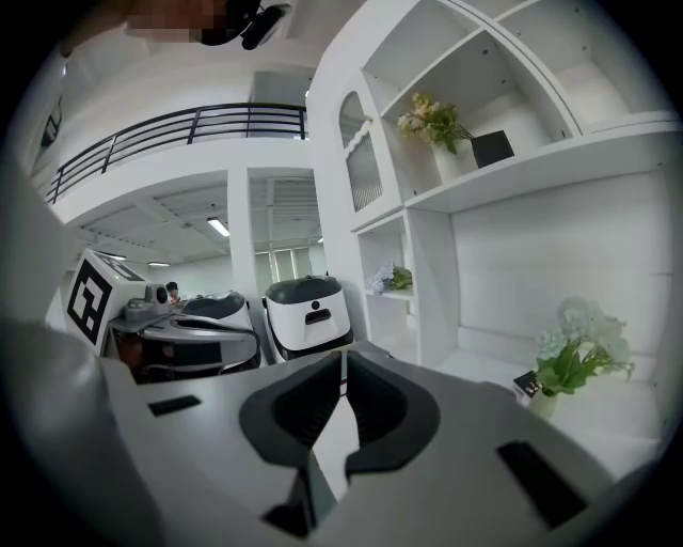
lens-to-point <289, 247> distance (cm):
540
less depth (point <340, 342> vs point <210, 198>):
point <340, 342>
farther item, point <347, 124> vs point <257, 135>:
point <257, 135>
point <287, 308> distance from point <258, 181> (cm):
195
nearer to lens (point <258, 181> / point <287, 308>):
point <287, 308>
point <257, 135> ↔ point <347, 124> distance (cm):
201
